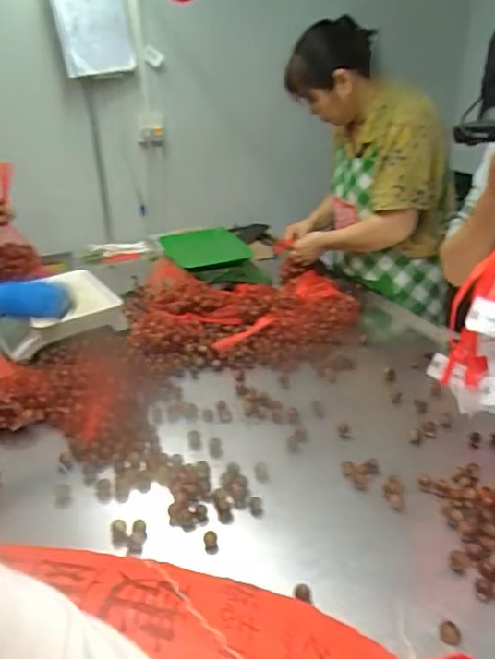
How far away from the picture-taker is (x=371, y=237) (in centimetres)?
133.6

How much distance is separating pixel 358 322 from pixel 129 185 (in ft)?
3.169

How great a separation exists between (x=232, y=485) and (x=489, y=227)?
64.7 cm

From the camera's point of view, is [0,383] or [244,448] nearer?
[244,448]

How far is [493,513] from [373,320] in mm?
698

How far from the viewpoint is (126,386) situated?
43.43 inches

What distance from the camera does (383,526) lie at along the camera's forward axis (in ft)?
2.597

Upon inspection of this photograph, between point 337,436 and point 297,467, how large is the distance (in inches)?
3.82

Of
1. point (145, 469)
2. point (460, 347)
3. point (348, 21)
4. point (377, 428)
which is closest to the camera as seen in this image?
point (460, 347)

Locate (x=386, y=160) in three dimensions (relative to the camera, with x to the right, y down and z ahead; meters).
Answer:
(0.310, -0.378, 1.244)

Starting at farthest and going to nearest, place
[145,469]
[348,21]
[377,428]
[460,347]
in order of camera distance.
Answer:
[348,21] → [377,428] → [145,469] → [460,347]

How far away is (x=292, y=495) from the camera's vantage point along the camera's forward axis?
0.841 m

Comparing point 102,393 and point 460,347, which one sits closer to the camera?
point 460,347

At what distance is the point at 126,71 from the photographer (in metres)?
1.517

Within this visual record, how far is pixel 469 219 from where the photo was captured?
102.9 cm

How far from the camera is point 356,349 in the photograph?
1.211m

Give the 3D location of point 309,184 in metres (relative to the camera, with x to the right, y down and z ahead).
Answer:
(0.197, -0.462, 1.766)

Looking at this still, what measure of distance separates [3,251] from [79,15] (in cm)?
67.7

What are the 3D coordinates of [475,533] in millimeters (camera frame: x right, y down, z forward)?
(305, 274, 759)

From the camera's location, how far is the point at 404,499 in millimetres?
830

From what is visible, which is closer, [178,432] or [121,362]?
[178,432]

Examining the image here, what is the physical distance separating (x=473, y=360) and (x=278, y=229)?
1267 millimetres

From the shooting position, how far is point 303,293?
1.355m
